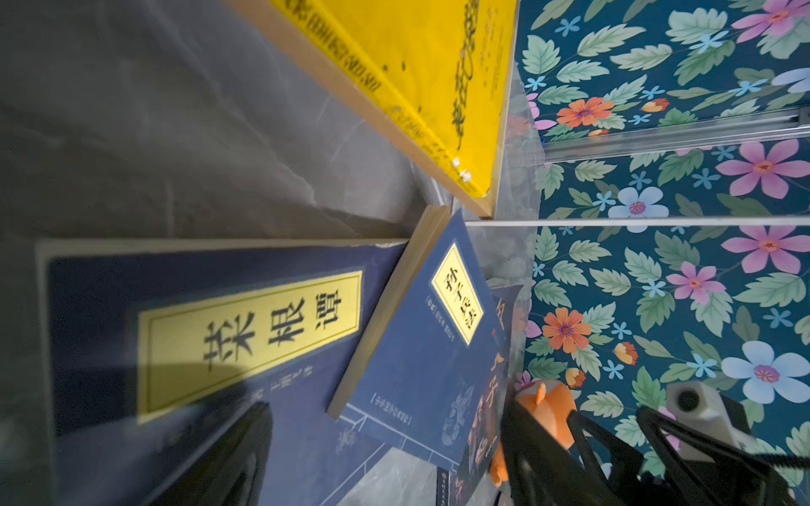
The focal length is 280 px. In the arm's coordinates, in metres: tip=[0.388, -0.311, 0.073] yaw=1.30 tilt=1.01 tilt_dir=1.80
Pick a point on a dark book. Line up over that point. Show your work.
Dark book: pixel (417, 373)
Spot straight below the gripper: (300, 382)
Offset right in the image: about 0.084 m
Offset up in the image: about -0.025 m (measured parallel to the ground, though from here the point appears above the landing spot)
Image right, in the arm's axes = (cos(yaw), sin(yaw)) = (cos(1.30), sin(1.30)) = (0.267, 0.964)
Image up, in the arm's axes = (-sin(yaw), cos(yaw)) = (-0.964, 0.267)
Move = offset right * image right + offset up * image up = 0.084 * (0.267, 0.964) + (-0.025) * (-0.964, 0.267) = (0.047, 0.074) m
New position = tip + move = (0.388, -0.311) + (0.047, 0.074) = (0.435, -0.237) m
Length of the move = sqrt(0.047^2 + 0.074^2) = 0.088 m
Lined up already (within 0.02 m)? 0.088 >= 0.02, so no
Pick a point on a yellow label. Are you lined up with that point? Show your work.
Yellow label: pixel (209, 343)
Spot straight below the gripper: (300, 382)
Offset right in the image: about -0.037 m
Offset up in the image: about 0.027 m
Image right, in the arm's axes = (cos(yaw), sin(yaw)) = (cos(1.30), sin(1.30)) = (0.267, 0.964)
Image up, in the arm's axes = (-sin(yaw), cos(yaw)) = (-0.964, 0.267)
Move = offset right * image right + offset up * image up = -0.037 * (0.267, 0.964) + 0.027 * (-0.964, 0.267) = (-0.036, -0.028) m
New position = tip + move = (0.388, -0.311) + (-0.036, -0.028) = (0.352, -0.339) m
Length of the move = sqrt((-0.036)^2 + (-0.028)^2) = 0.046 m
Lined up (within 0.02 m)? 0.046 >= 0.02, so no
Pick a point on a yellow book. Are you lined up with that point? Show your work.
Yellow book: pixel (423, 55)
Spot straight below the gripper: (300, 382)
Offset right in the image: about 0.028 m
Offset up in the image: about 0.124 m
Image right, in the arm's axes = (cos(yaw), sin(yaw)) = (cos(1.30), sin(1.30)) = (0.267, 0.964)
Image up, in the arm's axes = (-sin(yaw), cos(yaw)) = (-0.964, 0.267)
Move = offset right * image right + offset up * image up = 0.028 * (0.267, 0.964) + 0.124 * (-0.964, 0.267) = (-0.112, 0.060) m
New position = tip + move = (0.388, -0.311) + (-0.112, 0.060) = (0.276, -0.251) m
Length of the move = sqrt((-0.112)^2 + 0.060^2) = 0.127 m
Lined up (within 0.02 m)? 0.127 >= 0.02, so no
